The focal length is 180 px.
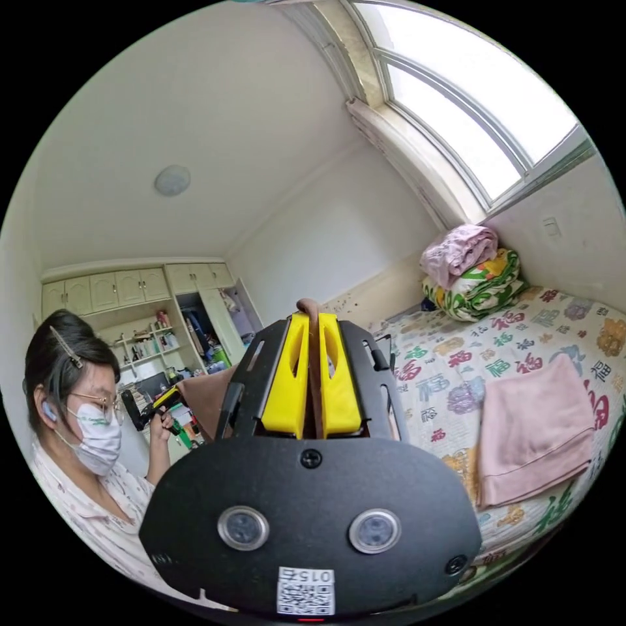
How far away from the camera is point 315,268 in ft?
9.17

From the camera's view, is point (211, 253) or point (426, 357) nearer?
point (426, 357)

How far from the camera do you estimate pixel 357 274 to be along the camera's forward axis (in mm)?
2506

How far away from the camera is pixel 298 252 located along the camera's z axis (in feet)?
9.50

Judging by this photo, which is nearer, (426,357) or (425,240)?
(426,357)

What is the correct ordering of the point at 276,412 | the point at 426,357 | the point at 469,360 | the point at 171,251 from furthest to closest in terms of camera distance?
the point at 171,251 → the point at 426,357 → the point at 469,360 → the point at 276,412

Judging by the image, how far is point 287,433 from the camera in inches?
2.33

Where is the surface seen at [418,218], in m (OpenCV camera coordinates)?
(1.371, -1.310, 1.962)

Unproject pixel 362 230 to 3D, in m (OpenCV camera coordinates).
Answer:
(0.682, -1.241, 2.372)

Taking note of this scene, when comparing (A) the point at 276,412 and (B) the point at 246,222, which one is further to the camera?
(B) the point at 246,222

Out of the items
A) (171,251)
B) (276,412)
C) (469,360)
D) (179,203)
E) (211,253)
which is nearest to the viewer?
(276,412)

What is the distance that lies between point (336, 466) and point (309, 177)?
3.51 metres

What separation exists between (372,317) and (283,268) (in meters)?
1.68

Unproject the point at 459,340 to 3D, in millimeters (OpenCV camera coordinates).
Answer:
(846, 126, 869)

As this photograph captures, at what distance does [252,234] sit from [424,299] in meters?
3.22

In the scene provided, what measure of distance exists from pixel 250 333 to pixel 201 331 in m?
0.99

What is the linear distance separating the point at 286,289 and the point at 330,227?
1.25 metres

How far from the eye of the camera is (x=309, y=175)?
2.56m

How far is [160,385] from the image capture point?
6.583ft

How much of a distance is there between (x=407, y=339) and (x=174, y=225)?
10.787 feet

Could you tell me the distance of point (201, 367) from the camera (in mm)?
2371

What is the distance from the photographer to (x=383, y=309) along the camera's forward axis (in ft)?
7.68

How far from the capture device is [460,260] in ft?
3.08
